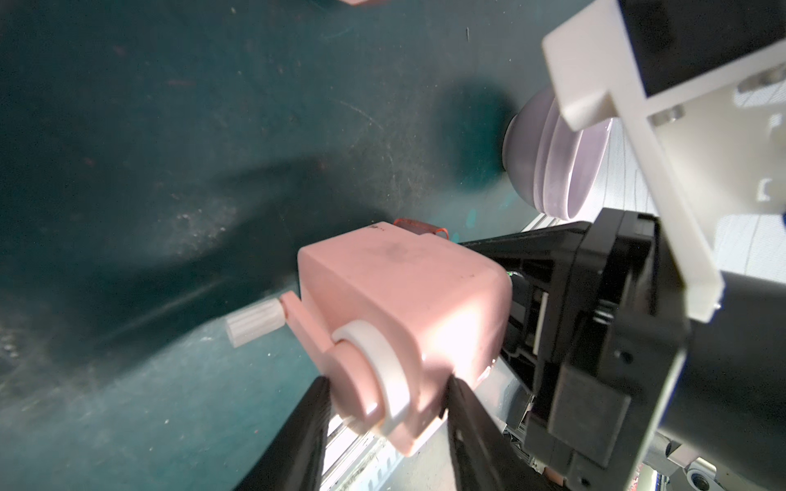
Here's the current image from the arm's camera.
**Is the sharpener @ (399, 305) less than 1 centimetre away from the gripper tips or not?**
Nope.

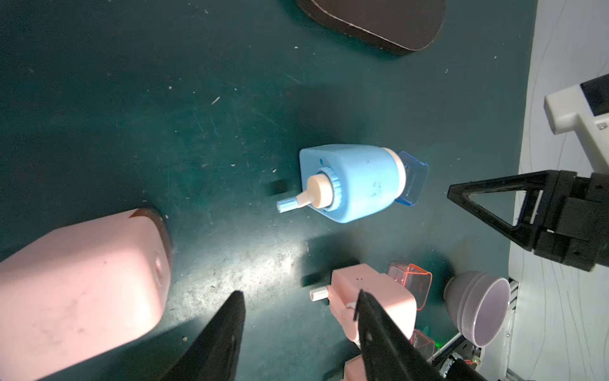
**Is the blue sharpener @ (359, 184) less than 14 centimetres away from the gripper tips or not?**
Yep.

